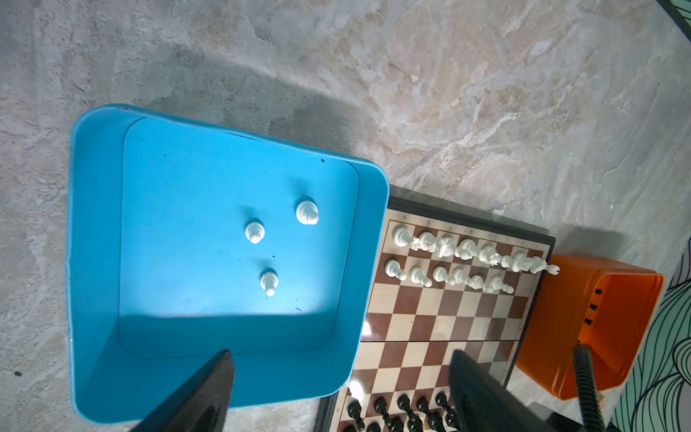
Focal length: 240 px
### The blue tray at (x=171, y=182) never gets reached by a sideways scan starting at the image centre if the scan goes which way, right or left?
right

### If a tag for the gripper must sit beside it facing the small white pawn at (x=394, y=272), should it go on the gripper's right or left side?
right

